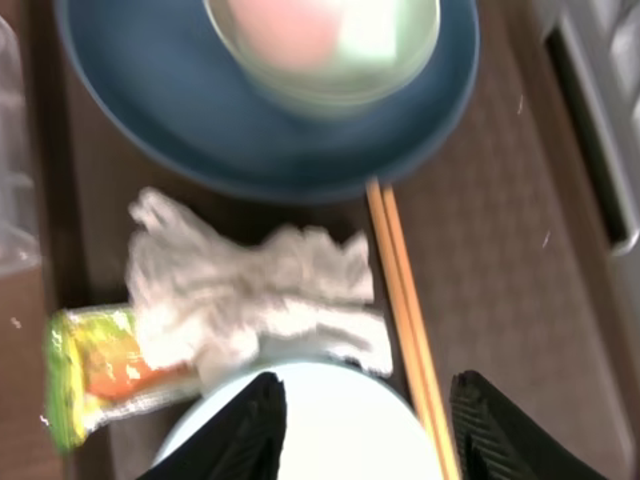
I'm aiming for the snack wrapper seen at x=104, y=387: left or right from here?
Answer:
I'm going with left.
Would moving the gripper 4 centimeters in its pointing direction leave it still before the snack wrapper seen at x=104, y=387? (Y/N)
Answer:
Y
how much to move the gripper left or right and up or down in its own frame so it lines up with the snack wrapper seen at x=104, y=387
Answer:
Shift 11.5 centimeters left and 7.0 centimeters down.
